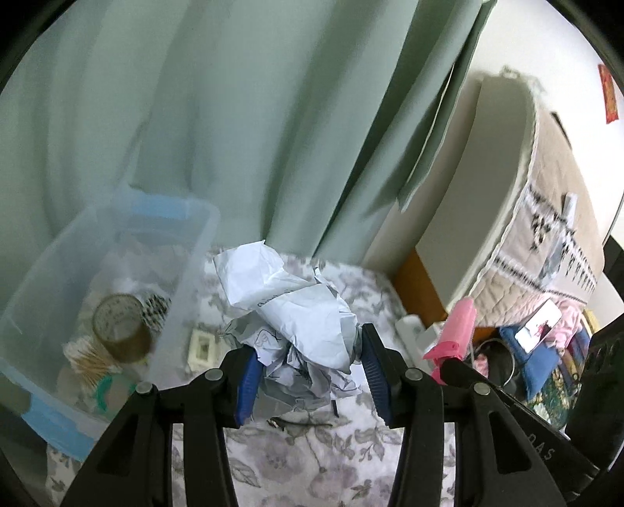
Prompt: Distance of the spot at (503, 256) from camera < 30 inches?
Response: Yes

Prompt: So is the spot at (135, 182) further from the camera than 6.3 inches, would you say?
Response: Yes

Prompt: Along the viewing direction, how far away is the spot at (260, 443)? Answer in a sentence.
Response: It's 8.8 inches away.

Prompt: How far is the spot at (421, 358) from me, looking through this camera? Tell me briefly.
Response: Close to 14.2 inches.

